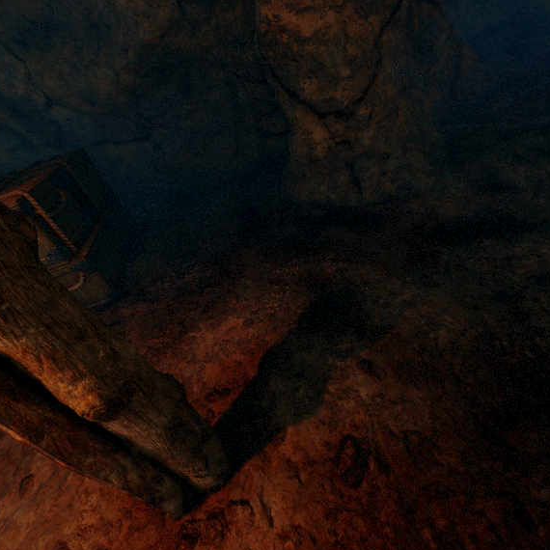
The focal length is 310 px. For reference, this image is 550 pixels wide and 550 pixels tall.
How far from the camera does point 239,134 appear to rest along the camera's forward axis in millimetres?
6100

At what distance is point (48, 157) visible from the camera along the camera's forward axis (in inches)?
271

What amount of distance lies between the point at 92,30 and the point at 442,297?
695cm

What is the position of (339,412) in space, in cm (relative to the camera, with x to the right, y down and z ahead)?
(47, 101, 236)

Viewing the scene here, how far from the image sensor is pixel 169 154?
6.45 m

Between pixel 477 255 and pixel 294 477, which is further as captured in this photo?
pixel 477 255

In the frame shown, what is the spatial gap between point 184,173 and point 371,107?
4190 millimetres

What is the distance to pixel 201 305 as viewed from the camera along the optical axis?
12.3 ft

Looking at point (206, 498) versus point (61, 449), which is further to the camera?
point (206, 498)

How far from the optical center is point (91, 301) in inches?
170

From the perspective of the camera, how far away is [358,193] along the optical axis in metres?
4.21

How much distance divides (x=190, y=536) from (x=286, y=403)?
1.03 m

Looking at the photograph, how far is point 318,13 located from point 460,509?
443 cm

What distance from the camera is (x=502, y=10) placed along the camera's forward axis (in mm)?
8488

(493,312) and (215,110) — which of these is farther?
(215,110)

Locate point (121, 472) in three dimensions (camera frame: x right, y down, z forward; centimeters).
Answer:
(-84, 107, 171)

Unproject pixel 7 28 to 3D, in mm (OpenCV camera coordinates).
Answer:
(-4767, -4395, 5176)

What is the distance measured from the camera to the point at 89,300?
14.1 feet

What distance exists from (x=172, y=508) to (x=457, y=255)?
129 inches

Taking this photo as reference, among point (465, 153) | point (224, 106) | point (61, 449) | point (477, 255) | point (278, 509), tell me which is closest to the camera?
point (61, 449)

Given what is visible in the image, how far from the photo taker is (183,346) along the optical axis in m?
3.35

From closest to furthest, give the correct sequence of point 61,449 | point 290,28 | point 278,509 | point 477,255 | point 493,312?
point 61,449 < point 278,509 < point 493,312 < point 477,255 < point 290,28

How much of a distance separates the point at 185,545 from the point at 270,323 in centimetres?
177
